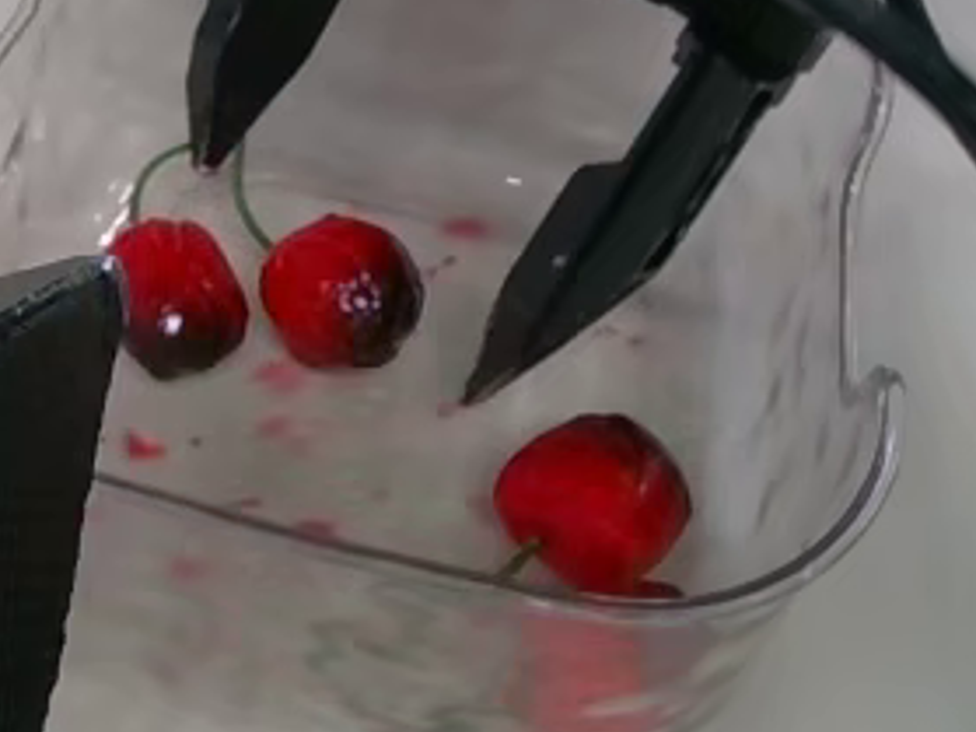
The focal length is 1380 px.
Question: Planning a pinch grasp on the red cherry at (344, 295): how wide is it? Roughly is fine. Tell me briefly.
Answer: Best guess: 29 millimeters.

